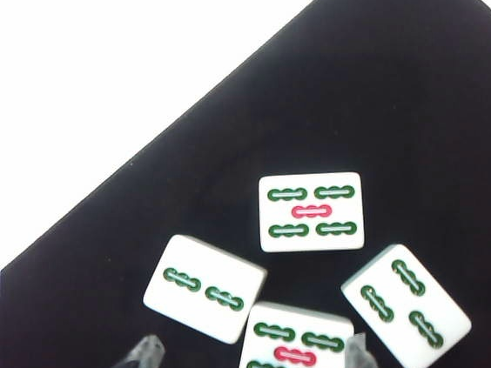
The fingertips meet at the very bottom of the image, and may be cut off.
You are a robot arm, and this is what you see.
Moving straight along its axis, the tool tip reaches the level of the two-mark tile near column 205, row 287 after 6 centimeters.
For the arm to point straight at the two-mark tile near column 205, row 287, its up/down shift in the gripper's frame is 3 centimeters down.
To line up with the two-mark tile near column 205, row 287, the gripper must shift left.
